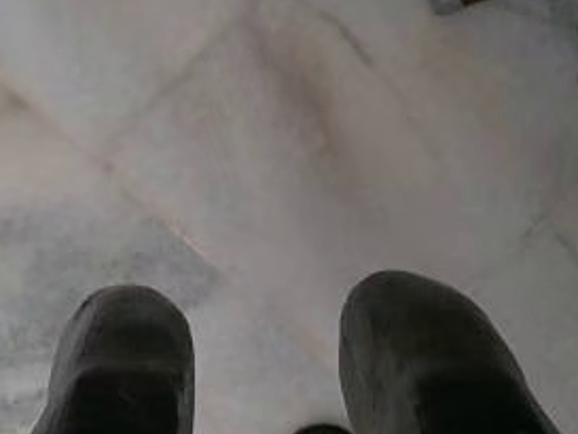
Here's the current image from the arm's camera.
Would you say the spot at (178, 223) lies more than 44 centimetres from where the camera is?
yes

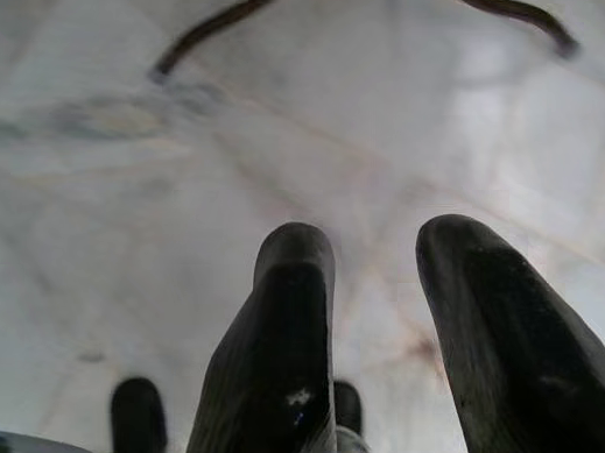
Would you say the spot at (371, 219) lies more than 100 centimetres from where the camera is?
no

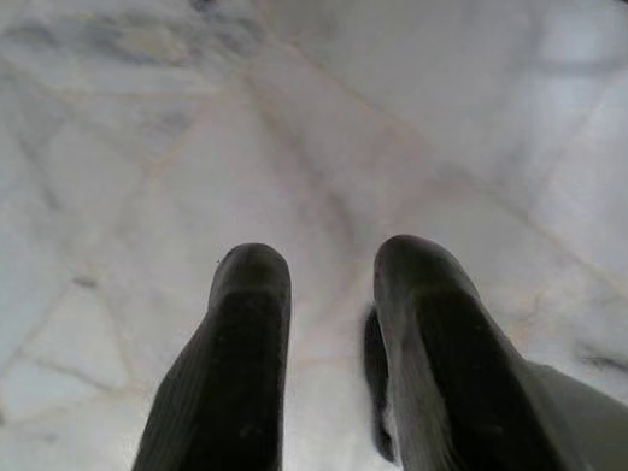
Would you say the spot at (268, 153) lies more than 100 centimetres from where the camera is?
no

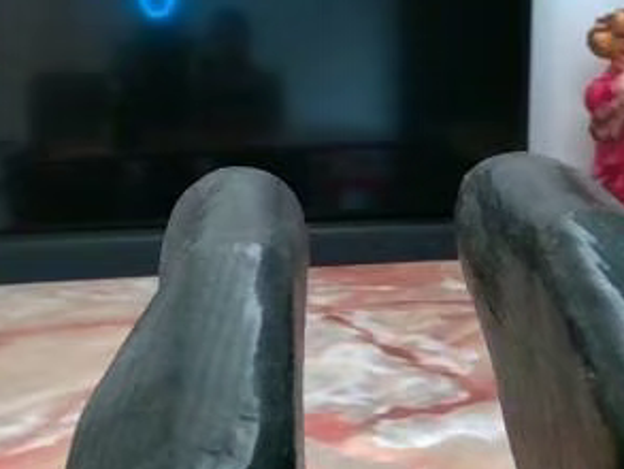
Would you say the spot at (501, 259) lies more than 6 centimetres from where the camera is?
yes

